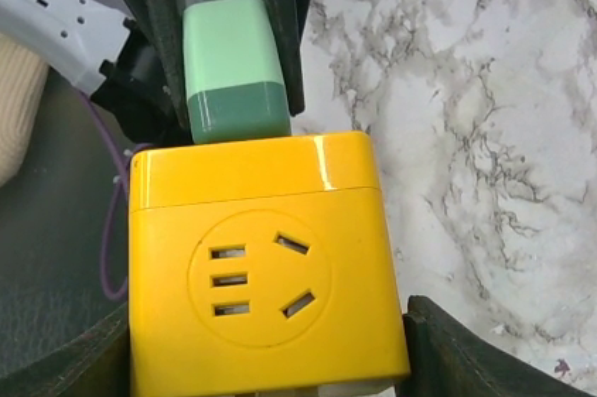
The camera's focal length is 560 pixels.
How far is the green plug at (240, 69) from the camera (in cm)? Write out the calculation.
Actual span ≈ 2.5 cm
Edges: (186, 77), (278, 64)
Span in pixels = √((278 - 186)² + (77 - 64)²) = 93 px
Distance from the camera = focal length · actual span / span in pixels = 560 · 2.5 / 93 = 15.1 cm
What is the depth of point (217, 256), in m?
0.122
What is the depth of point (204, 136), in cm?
14.5
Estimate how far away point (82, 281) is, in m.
0.584
